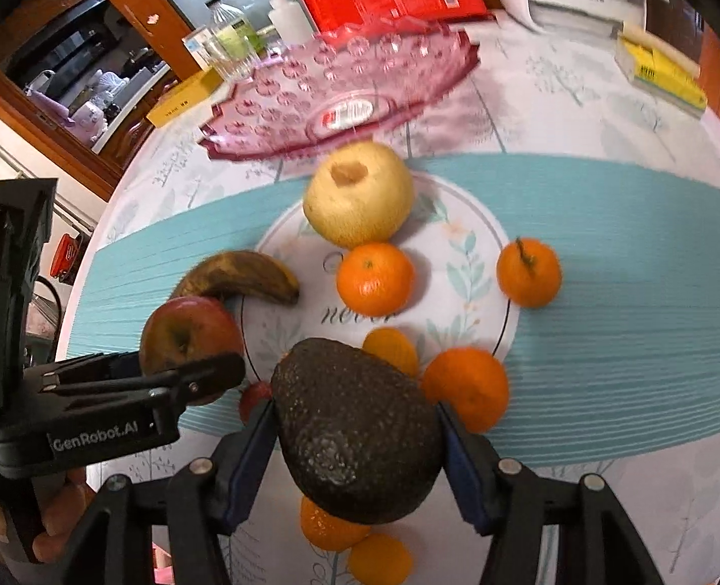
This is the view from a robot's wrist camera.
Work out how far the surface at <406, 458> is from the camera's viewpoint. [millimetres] It's about 77 mm away.
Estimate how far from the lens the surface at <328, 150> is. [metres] I'd say 0.19 m.
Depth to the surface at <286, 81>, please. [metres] Around 0.31 m.
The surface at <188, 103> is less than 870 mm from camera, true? Yep
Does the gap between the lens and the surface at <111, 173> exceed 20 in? Yep
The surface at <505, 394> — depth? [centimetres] About 13 cm from the camera.
